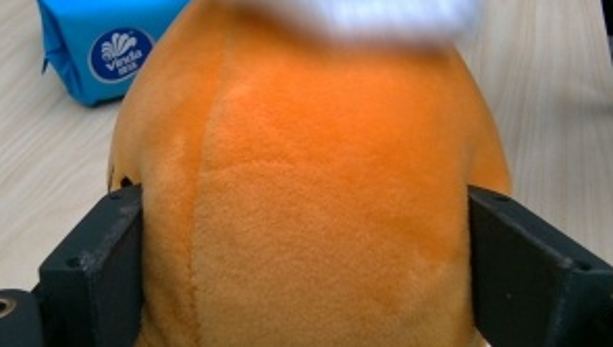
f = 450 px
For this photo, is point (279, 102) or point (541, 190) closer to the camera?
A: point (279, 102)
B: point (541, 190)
A
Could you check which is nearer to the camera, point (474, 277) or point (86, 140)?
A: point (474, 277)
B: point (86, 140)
A
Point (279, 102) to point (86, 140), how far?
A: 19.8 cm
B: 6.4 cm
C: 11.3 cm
A
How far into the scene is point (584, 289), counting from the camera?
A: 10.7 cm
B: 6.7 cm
B
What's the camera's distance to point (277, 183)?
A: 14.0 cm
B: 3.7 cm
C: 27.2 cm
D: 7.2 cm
D
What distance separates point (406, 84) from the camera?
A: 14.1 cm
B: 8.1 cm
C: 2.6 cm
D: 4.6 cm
B
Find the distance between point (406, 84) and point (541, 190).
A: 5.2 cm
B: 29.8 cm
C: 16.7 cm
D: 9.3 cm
C
